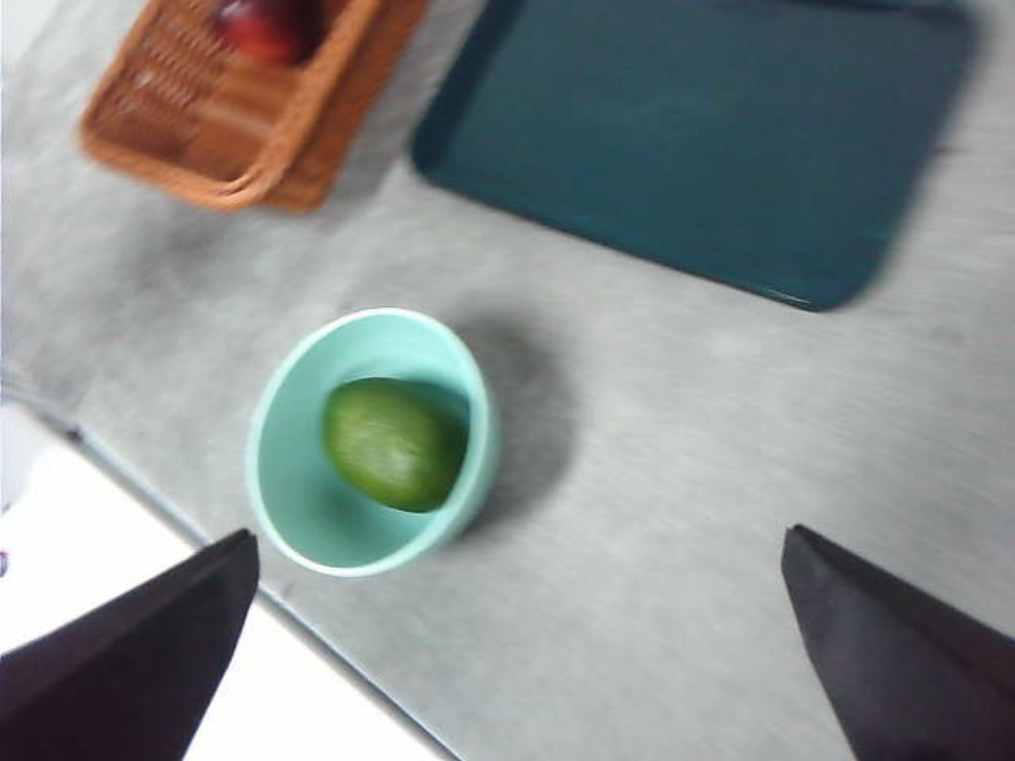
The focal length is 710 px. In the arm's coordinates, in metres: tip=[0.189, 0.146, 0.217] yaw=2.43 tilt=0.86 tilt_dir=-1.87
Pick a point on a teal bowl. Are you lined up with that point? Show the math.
Teal bowl: pixel (329, 527)
Where the gripper would land, going straight down: (724, 628)
Offset right in the image ≈ -0.166 m
Offset up in the image ≈ 0.044 m
Image right, in the arm's axes = (cos(yaw), sin(yaw)) = (cos(2.43), sin(2.43)) = (-0.757, 0.653)
Image up, in the arm's axes = (-sin(yaw), cos(yaw)) = (-0.653, -0.757)
Move = offset right · image right + offset up · image up = -0.166 · (-0.757, 0.653) + 0.044 · (-0.653, -0.757) = (0.097, -0.142) m
Target = tip + move = (0.189, 0.146) + (0.097, -0.142) = (0.286, 0.004) m
Distance to move = √(0.097² + (-0.142)²) = 0.172 m
Lined up (within 0.02 m)? 0.172 ≥ 0.02, so no
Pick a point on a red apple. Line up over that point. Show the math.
Red apple: pixel (270, 30)
Where the gripper would land, going straight down: (724, 628)
Offset right in the image ≈ -0.220 m
Offset up in the image ≈ 0.341 m
Image right, in the arm's axes = (cos(yaw), sin(yaw)) = (cos(2.43), sin(2.43)) = (-0.757, 0.653)
Image up, in the arm's axes = (-sin(yaw), cos(yaw)) = (-0.653, -0.757)
Move = offset right · image right + offset up · image up = -0.220 · (-0.757, 0.653) + 0.341 · (-0.653, -0.757) = (-0.056, -0.402) m
Target = tip + move = (0.189, 0.146) + (-0.056, -0.402) = (0.133, -0.256) m
Distance to move = √((-0.056)² + (-0.402)²) = 0.406 m
Lined up already (within 0.02 m)? 0.406 ≥ 0.02, so no
